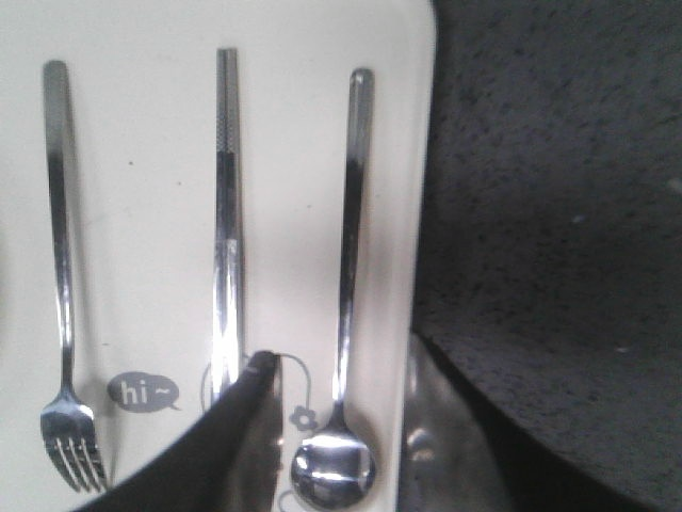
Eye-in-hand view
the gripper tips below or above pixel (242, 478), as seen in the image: above
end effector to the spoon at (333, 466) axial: 7.6 cm
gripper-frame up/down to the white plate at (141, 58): 6.6 cm up
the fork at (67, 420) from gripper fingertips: 16.0 cm
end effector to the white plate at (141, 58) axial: 13.5 cm
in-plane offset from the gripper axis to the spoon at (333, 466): 0.6 cm left; 9.3 cm down
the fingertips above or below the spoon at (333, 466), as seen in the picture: above
